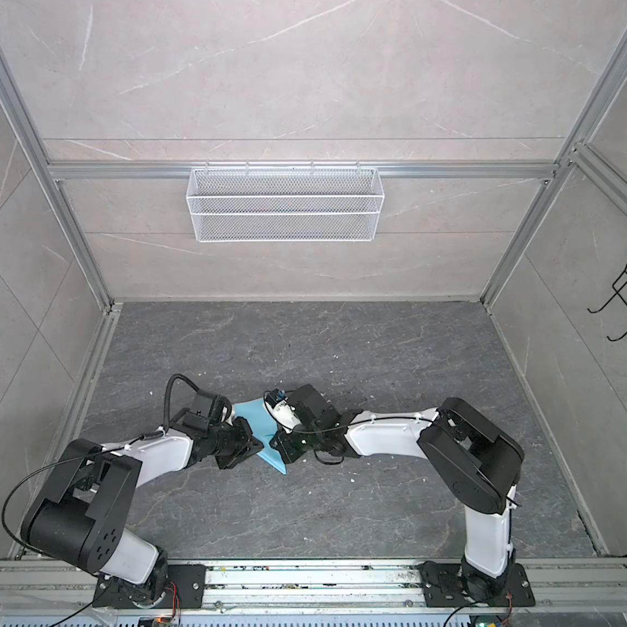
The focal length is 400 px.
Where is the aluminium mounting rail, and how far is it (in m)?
(21, 588), 0.759 m
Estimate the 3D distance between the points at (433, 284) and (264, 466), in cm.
75.9
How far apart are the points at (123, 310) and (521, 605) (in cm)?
118.3
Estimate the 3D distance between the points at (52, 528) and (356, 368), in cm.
79.2
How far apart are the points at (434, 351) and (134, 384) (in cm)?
81.8
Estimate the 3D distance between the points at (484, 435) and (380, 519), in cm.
39.9
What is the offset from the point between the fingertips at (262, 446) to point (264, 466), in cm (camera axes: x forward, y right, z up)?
-0.6, 0.5, -4.4
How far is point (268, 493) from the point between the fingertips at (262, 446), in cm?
10.1
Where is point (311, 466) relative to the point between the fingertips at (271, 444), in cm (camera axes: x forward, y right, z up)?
-3.0, 9.1, -4.2
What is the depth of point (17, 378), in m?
0.852
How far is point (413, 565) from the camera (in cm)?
78.2
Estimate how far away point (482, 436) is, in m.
0.526
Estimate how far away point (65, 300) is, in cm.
106.0
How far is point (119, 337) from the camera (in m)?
1.151
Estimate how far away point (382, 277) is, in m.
1.209
